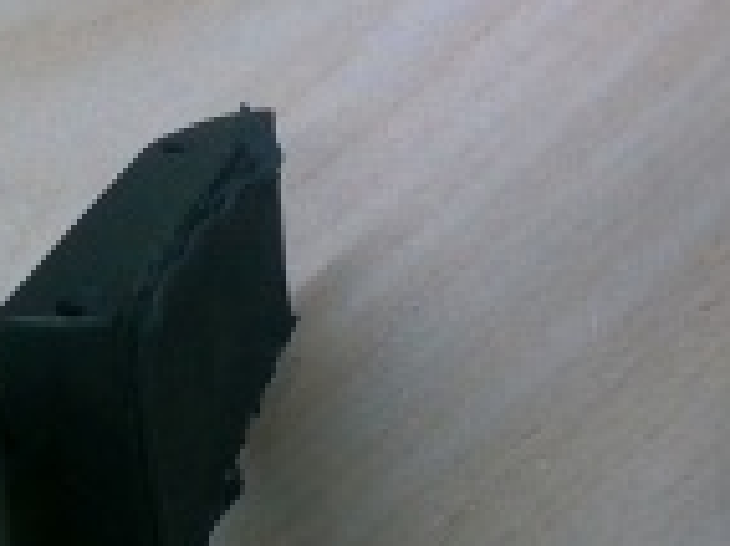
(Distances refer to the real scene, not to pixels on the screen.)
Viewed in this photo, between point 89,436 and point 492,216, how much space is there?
0.056 meters

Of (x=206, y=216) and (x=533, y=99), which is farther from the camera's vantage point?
(x=533, y=99)

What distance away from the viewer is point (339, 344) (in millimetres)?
111

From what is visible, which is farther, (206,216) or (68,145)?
(68,145)

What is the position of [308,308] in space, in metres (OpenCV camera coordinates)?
(-0.005, 0.003, 0.113)

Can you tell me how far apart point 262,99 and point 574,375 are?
0.045 m

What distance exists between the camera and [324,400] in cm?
10.9

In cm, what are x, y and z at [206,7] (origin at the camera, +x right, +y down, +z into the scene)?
(-1.8, -3.1, 12.8)

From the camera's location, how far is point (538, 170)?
115 mm

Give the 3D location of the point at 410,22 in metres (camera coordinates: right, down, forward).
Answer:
(0.005, -0.028, 0.124)

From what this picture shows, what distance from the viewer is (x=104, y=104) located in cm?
12.5

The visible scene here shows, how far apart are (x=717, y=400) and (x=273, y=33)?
0.206 ft

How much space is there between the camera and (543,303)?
0.359ft

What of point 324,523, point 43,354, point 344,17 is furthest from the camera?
point 344,17

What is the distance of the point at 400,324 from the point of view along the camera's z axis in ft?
0.363

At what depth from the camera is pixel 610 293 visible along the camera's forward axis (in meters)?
0.109

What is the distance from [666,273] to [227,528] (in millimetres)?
48

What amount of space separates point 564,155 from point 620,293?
0.054 ft

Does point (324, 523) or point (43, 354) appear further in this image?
point (324, 523)

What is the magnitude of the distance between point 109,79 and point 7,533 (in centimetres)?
7.6

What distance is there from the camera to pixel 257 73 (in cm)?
12.4

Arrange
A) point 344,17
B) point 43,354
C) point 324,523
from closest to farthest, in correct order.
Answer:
point 43,354, point 324,523, point 344,17

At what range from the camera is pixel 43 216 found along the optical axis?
0.395 ft
